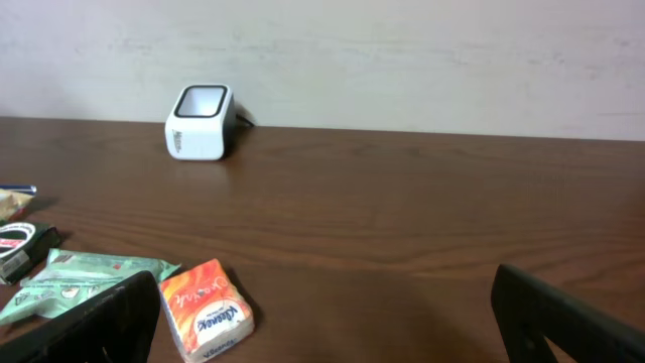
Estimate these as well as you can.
Prompt: If you cut out the orange packet at (209, 314) and the mint-green pouch and pasted them in a row reversing their left-to-right order, which would be leftmost, the orange packet at (209, 314) or the mint-green pouch?
Response: The orange packet.

Prompt: Working leftmost-first in the camera view, which should be grasped before the other, the orange packet at (209, 314) or the mint-green pouch?
Response: The mint-green pouch.

